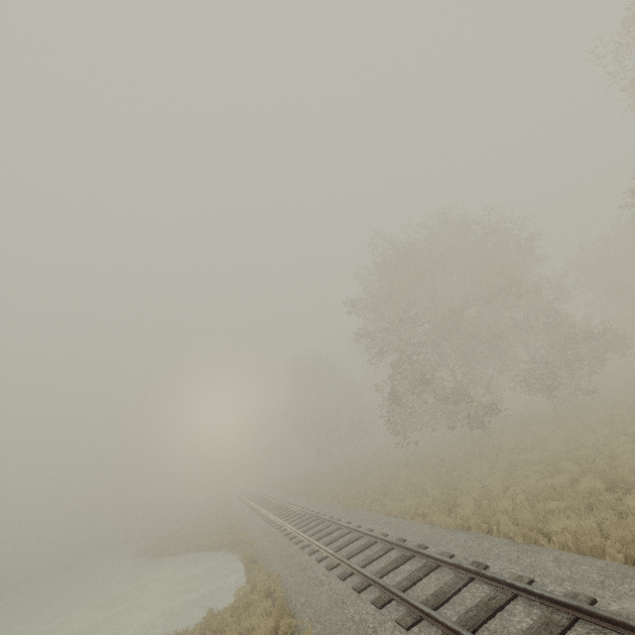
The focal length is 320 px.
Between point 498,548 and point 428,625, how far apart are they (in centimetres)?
325

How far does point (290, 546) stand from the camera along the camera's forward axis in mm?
15086

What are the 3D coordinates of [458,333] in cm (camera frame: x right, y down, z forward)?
(985, 114, 2212)

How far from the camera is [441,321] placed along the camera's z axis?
2347cm

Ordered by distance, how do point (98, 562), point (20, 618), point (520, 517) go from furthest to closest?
1. point (98, 562)
2. point (20, 618)
3. point (520, 517)

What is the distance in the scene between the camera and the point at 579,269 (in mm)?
30812

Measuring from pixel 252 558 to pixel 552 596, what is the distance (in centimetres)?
1513

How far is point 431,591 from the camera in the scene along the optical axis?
746cm

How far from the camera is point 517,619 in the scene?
570 cm

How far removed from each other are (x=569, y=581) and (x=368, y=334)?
17.3 metres

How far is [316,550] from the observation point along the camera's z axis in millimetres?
12961

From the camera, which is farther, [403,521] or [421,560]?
[403,521]

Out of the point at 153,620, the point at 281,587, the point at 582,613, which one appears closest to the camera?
the point at 582,613

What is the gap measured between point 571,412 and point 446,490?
1226 centimetres

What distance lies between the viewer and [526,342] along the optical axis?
74.3 ft

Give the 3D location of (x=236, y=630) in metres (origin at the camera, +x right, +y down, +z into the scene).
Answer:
(-2.61, 10.11, 10.25)

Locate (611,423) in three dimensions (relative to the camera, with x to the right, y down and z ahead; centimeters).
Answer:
(1400, 503, 1511)

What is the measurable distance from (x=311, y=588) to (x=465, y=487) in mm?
8259

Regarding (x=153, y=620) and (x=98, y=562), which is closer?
(x=153, y=620)

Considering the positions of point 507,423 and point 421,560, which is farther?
point 507,423
